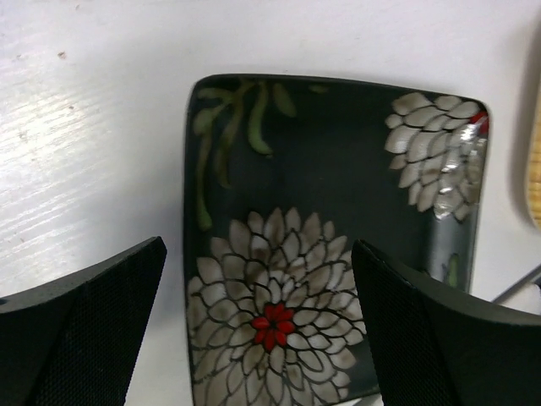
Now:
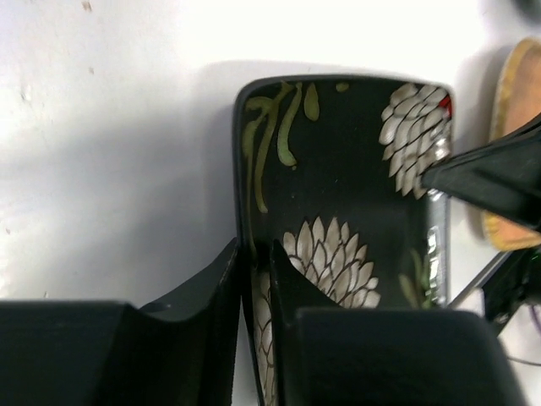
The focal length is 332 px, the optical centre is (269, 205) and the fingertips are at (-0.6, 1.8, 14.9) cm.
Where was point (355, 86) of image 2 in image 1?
[339, 89]
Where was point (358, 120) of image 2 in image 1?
[354, 123]
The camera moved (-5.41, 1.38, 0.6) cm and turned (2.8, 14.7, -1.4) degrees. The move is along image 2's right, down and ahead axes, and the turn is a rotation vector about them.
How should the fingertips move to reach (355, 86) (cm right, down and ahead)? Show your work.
Match in image 1: (339, 89)
Lens distortion: small
Corrected for the turn = (339, 89) rotated by (-2.8, -14.7, 1.4) degrees = (255, 110)
Disparity in x = 255 - 355 = -100 px
Pixels from centre = 255 - 269 = -14 px
Depth = (focal length * move right - pixels from centre * move ahead) / disparity = (332 * (-5.41) - (-14) * 0.6) / (-100) = (-1796.12 - (-8.4)) / (-100) = -1787.72 / (-100) = 17.9 cm
Right of the camera = (x - centre x) * depth / focal length = (355 - 269) * 17.9 / 332 = 4.6 cm
Down from the camera = (y - centre y) * depth / focal length = (86 - 205) * 17.9 / 332 = -6.4 cm
Offset = (right, down, depth) - fingertips = (4.6, -6.4, 17.9) - (-0.6, 1.8, 14.9) = (5.2, -8.2, 3.0) cm
Is that point where the fingertips would close? no
